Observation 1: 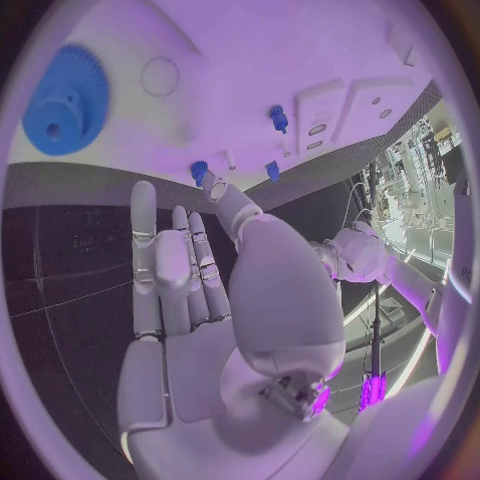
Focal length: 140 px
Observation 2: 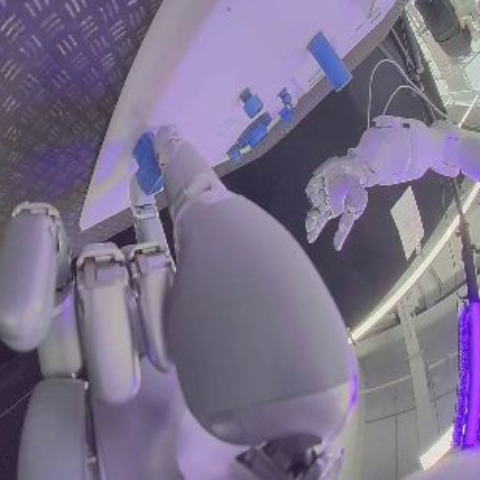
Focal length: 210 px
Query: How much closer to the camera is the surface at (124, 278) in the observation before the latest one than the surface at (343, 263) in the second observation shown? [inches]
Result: 24.8 inches
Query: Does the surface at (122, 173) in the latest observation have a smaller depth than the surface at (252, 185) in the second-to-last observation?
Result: Yes
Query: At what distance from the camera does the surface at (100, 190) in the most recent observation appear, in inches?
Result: 5.0 inches
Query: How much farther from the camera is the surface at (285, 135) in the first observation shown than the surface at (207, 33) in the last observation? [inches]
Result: 3.3 inches
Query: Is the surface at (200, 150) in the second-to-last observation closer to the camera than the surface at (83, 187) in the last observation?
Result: No
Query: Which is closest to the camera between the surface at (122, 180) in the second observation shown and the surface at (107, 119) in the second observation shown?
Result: The surface at (107, 119) in the second observation shown
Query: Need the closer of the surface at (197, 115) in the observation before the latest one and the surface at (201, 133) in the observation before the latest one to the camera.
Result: The surface at (197, 115) in the observation before the latest one
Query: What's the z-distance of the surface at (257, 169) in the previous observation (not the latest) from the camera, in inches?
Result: 8.9 inches
